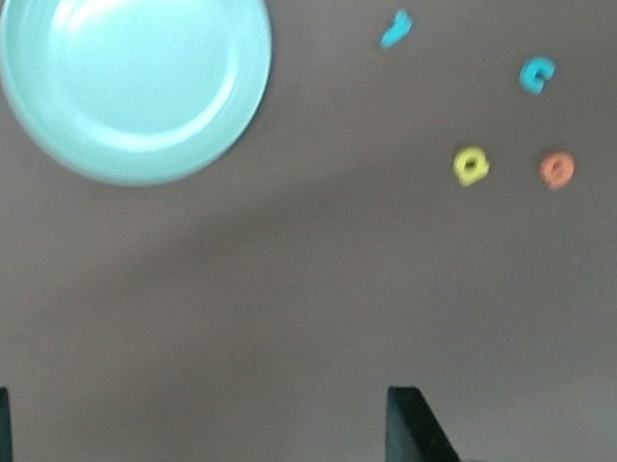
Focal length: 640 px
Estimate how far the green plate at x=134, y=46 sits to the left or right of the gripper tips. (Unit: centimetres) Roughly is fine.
left: 7
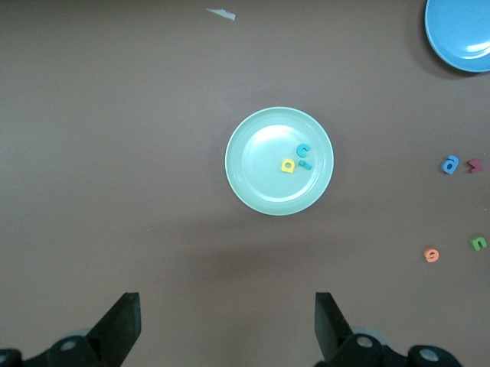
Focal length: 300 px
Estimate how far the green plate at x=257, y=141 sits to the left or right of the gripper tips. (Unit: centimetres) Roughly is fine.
right: 3
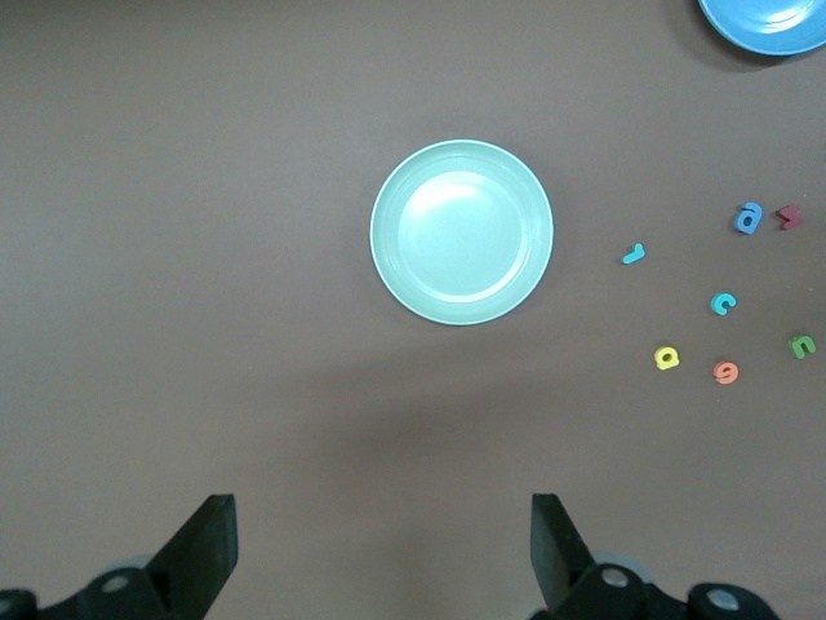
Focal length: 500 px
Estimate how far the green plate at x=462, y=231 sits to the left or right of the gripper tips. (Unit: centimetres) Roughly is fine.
right: 6
